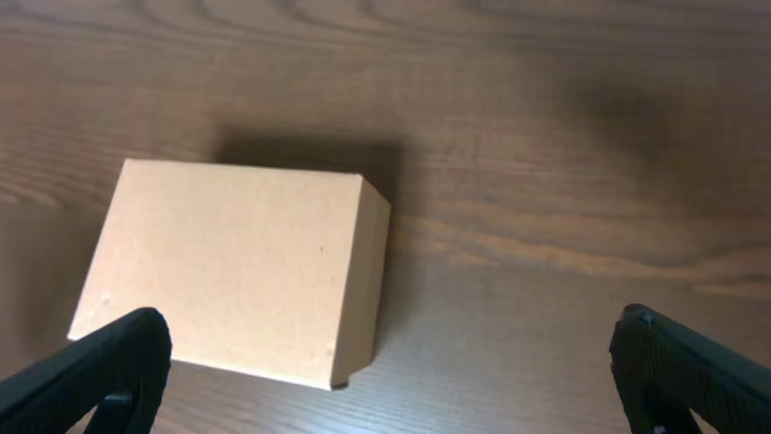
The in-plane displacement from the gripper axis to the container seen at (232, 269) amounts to 10.2cm to the left and 11.6cm down.
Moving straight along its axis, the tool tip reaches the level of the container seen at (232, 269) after 18.3cm.
